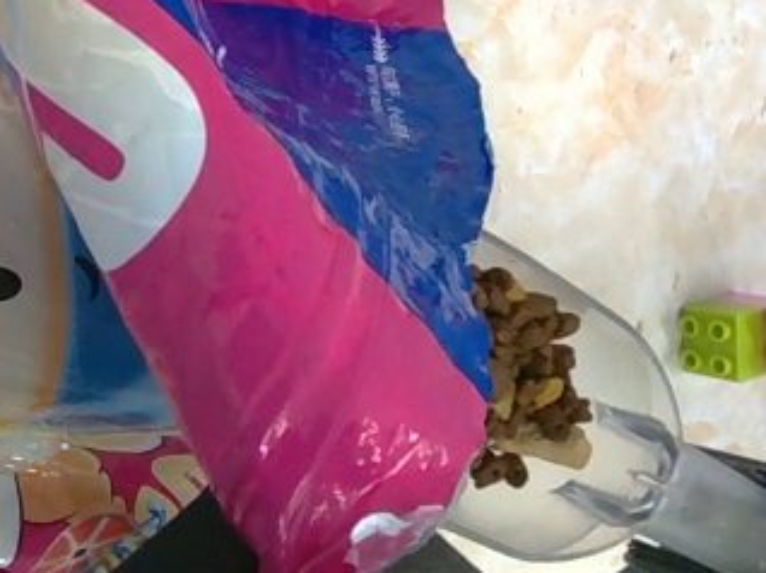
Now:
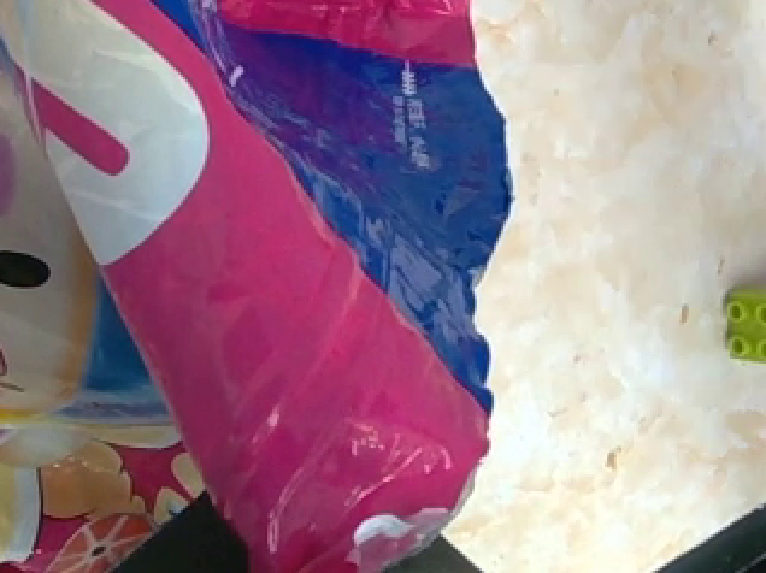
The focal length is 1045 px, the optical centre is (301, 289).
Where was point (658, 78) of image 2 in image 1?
[620, 95]
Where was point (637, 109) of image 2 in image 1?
[598, 126]
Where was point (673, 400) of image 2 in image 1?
hidden
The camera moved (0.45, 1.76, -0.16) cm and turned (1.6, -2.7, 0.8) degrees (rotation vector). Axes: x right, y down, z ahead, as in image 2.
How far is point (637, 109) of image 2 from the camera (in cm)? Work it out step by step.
Match in image 1: (598, 126)
Lens distortion: small
Corrected for the turn = (598, 126) rotated by (-1.6, 2.7, -0.8) degrees = (649, 149)
Shift in y = 149 − 109 = 40 px
Pixels from centre = 149 − 289 = -140 px
Depth = (focal length × move down − pixels from centre × move ahead) ÷ shift = (1045 × 1.76 − (-140) × (-0.16)) ÷ 40 = (1839.2 − 22.4) ÷ 40 = 1816.8 ÷ 40 = 45.4 cm
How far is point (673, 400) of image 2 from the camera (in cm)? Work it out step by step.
Match in image 1: hidden, so can't triangulate
Depth ≈ 47.0 cm
